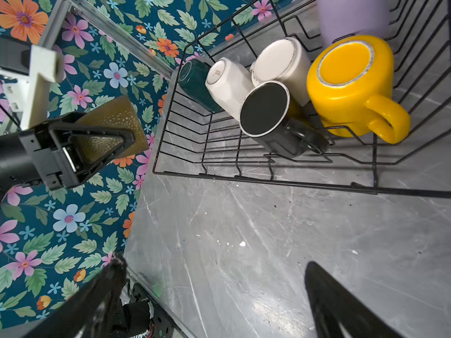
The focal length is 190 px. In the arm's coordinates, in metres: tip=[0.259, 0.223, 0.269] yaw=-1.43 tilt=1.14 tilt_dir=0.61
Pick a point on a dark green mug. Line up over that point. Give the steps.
Dark green mug: at (193, 74)
Going straight down, the gripper lands at: (340, 266)
Gap right in the picture: about -0.145 m
Gap up in the picture: about 0.349 m
Picture right, in the arm's axes = (cos(yaw), sin(yaw)) = (cos(-1.43), sin(-1.43)) = (0.140, -0.990)
Picture up, in the arm's axes = (-sin(yaw), cos(yaw)) = (0.990, 0.140)
Move = gap right * picture right + gap up * picture up = -0.145 * (0.140, -0.990) + 0.349 * (0.990, 0.140) = (0.325, 0.192) m
New position = tip + move = (0.259, 0.223) + (0.325, 0.192) = (0.584, 0.415) m
Length of the move = sqrt(0.325^2 + 0.192^2) = 0.377 m
Lined up already (within 0.02 m)? 0.377 >= 0.02, so no
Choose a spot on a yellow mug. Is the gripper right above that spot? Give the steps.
Yellow mug: at (351, 72)
Going straight down, the gripper lands at: (340, 266)
Gap right in the picture: about 0.087 m
Gap up in the picture: about 0.168 m
Picture right, in the arm's axes = (cos(yaw), sin(yaw)) = (cos(-1.43), sin(-1.43)) = (0.140, -0.990)
Picture up, in the arm's axes = (-sin(yaw), cos(yaw)) = (0.990, 0.140)
Move = gap right * picture right + gap up * picture up = 0.087 * (0.140, -0.990) + 0.168 * (0.990, 0.140) = (0.178, -0.063) m
New position = tip + move = (0.259, 0.223) + (0.178, -0.063) = (0.437, 0.160) m
Length of the move = sqrt(0.178^2 + (-0.063)^2) = 0.189 m
Lined up (within 0.02 m)? 0.189 >= 0.02, so no
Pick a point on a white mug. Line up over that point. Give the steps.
White mug: at (229, 83)
Going straight down, the gripper lands at: (340, 266)
Gap right in the picture: about -0.061 m
Gap up in the picture: about 0.263 m
Picture right, in the arm's axes = (cos(yaw), sin(yaw)) = (cos(-1.43), sin(-1.43)) = (0.140, -0.990)
Picture up, in the arm's axes = (-sin(yaw), cos(yaw)) = (0.990, 0.140)
Move = gap right * picture right + gap up * picture up = -0.061 * (0.140, -0.990) + 0.263 * (0.990, 0.140) = (0.252, 0.097) m
New position = tip + move = (0.259, 0.223) + (0.252, 0.097) = (0.511, 0.320) m
Length of the move = sqrt(0.252^2 + 0.097^2) = 0.270 m
Lined up already (within 0.02 m)? 0.270 >= 0.02, so no
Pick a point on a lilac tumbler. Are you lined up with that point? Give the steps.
Lilac tumbler: at (345, 17)
Going straight down, the gripper lands at: (340, 266)
Gap right in the picture: about 0.108 m
Gap up in the picture: about 0.277 m
Picture right, in the arm's axes = (cos(yaw), sin(yaw)) = (cos(-1.43), sin(-1.43)) = (0.140, -0.990)
Picture up, in the arm's axes = (-sin(yaw), cos(yaw)) = (0.990, 0.140)
Move = gap right * picture right + gap up * picture up = 0.108 * (0.140, -0.990) + 0.277 * (0.990, 0.140) = (0.289, -0.068) m
New position = tip + move = (0.259, 0.223) + (0.289, -0.068) = (0.548, 0.155) m
Length of the move = sqrt(0.289^2 + (-0.068)^2) = 0.297 m
Lined up (within 0.02 m)? 0.297 >= 0.02, so no
